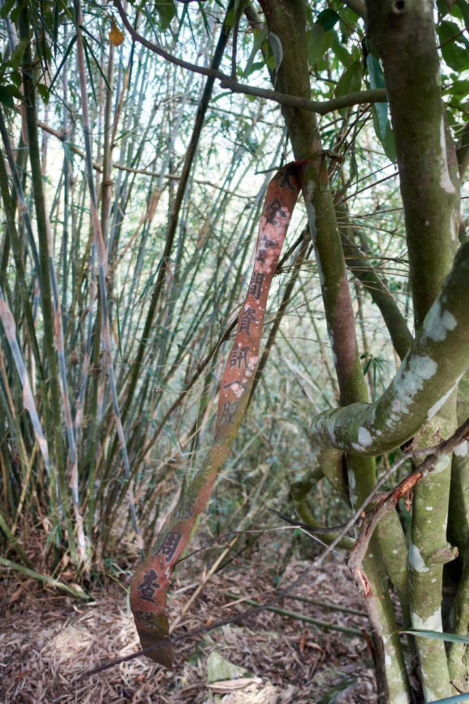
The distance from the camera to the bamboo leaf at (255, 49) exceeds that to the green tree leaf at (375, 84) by 7.1 inches.
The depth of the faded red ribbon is 30.1 inches.
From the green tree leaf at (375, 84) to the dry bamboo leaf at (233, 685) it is 47.9 inches.
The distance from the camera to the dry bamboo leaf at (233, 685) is 52.7 inches.
